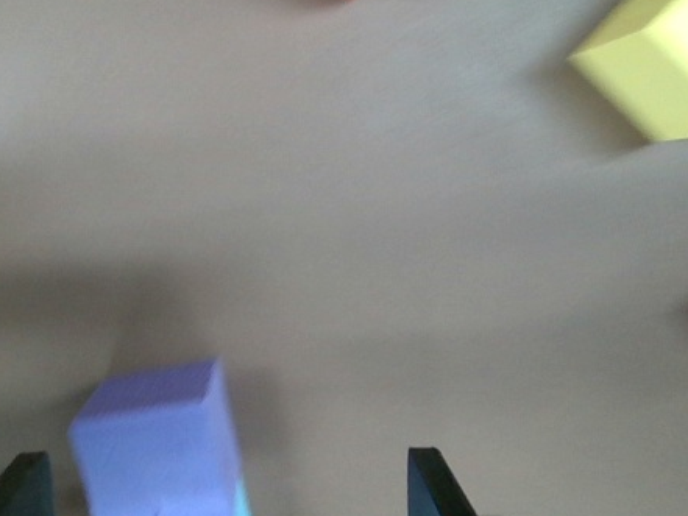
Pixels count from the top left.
Would a leftward move of the gripper carry it toward the purple foam cube at pixel x=153, y=434? Answer: Yep
Horizontally speaking, does the yellow block at pixel x=677, y=58 need to move left or right to be in the middle of the image? Answer: Left
Does pushing the gripper 20 cm ahead make its fingertips undershoot the purple foam cube at pixel x=153, y=434? Answer: Nope
In the image, is the purple foam cube at pixel x=153, y=434 down or up with respect to the yellow block at pixel x=677, y=58? Answer: Down
